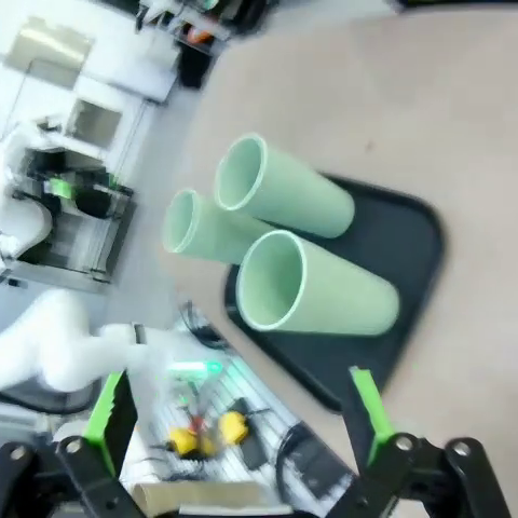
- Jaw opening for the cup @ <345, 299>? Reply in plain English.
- Best guess: 7.6cm.
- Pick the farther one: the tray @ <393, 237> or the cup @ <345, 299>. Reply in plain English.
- The tray.
